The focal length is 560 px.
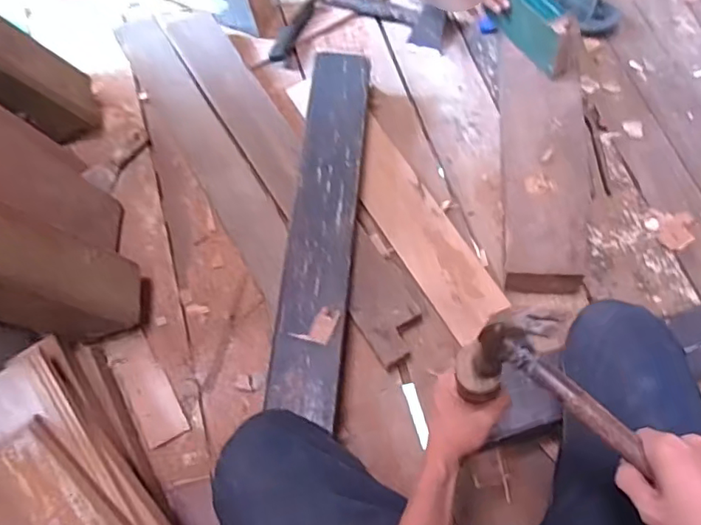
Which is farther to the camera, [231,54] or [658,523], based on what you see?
[231,54]

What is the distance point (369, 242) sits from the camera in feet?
3.097

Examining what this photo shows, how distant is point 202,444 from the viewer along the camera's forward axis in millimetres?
871

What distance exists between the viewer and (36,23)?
1289 millimetres

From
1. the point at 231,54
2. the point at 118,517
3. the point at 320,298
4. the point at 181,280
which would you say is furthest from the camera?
the point at 231,54

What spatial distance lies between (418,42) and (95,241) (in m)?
0.701

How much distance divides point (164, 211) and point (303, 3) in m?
0.546

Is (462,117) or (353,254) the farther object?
(462,117)

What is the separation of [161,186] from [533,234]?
0.670 metres

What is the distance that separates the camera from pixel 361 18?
1.221m

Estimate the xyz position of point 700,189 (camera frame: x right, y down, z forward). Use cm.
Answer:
(63.2, -13.4, 93.1)

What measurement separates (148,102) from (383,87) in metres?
0.443

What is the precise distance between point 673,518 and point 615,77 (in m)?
0.966

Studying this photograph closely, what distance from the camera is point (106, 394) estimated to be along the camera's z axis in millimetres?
893

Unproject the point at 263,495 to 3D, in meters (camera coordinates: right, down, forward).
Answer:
(-0.085, 0.239, 0.567)

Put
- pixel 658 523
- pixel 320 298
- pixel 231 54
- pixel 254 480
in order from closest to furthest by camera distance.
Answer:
pixel 658 523
pixel 254 480
pixel 320 298
pixel 231 54

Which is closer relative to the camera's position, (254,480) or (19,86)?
(254,480)

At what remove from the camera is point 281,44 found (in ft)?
3.886

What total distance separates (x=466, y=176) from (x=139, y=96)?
25.12 inches

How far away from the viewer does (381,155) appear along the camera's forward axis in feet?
3.401

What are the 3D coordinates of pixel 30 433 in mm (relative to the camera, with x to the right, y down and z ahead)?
(-392, 221, 761)

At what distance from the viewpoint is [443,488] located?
512 millimetres

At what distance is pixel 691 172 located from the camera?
0.952 m
